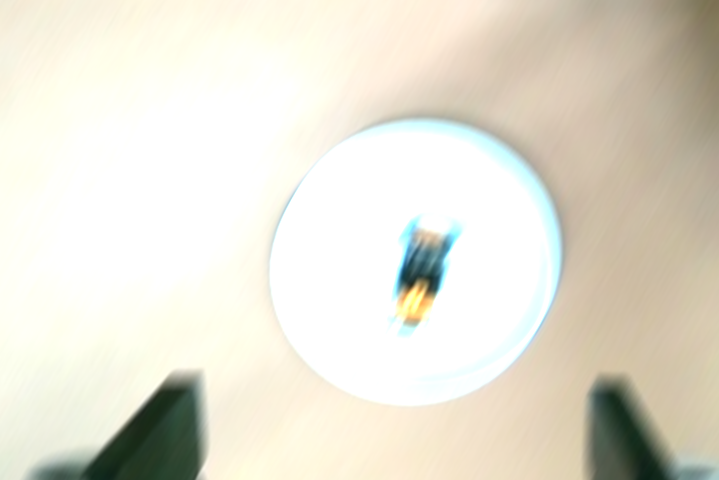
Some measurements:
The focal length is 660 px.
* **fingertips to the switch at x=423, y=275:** 258mm
